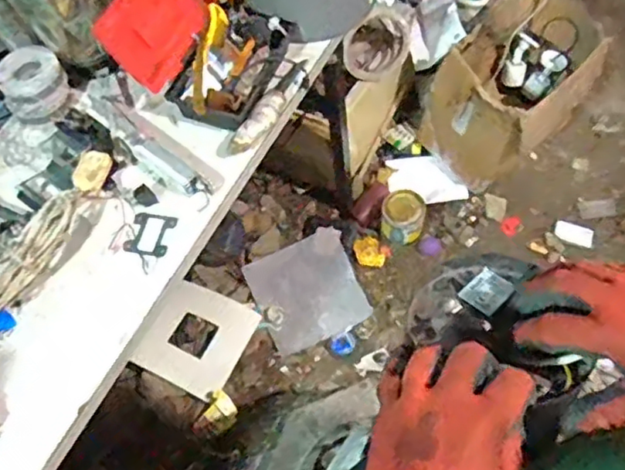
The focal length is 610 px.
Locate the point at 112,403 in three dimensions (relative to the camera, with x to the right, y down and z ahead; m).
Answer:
(-0.452, 0.379, 1.368)

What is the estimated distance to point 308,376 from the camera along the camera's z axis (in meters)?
1.419

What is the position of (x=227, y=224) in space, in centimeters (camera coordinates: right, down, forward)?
(-22.1, -2.7, 157.8)

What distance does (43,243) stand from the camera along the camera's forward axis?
2.615ft

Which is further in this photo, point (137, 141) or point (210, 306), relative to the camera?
point (210, 306)

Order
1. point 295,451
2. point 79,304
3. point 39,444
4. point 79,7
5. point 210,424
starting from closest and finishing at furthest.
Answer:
point 39,444
point 79,304
point 79,7
point 295,451
point 210,424

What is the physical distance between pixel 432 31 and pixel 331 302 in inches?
28.65

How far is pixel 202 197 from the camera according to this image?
33.20 inches

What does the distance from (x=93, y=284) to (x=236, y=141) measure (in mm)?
277

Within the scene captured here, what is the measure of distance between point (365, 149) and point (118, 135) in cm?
82.5

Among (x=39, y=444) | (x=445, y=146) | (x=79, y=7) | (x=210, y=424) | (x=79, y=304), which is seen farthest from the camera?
(x=445, y=146)

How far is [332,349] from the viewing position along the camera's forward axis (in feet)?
4.753

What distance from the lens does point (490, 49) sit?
1.512m

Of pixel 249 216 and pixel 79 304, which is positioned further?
pixel 249 216

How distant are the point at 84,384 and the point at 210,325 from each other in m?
0.737

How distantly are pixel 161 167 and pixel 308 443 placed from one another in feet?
1.677

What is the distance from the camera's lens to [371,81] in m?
1.455

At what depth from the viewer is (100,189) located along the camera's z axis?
0.860 metres

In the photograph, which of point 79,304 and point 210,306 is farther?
point 210,306

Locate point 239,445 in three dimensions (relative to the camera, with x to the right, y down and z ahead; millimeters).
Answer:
(-162, 471, 1356)

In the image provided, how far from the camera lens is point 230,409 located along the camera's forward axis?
1365 mm

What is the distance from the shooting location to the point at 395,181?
1.630 metres

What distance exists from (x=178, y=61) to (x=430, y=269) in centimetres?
85.9
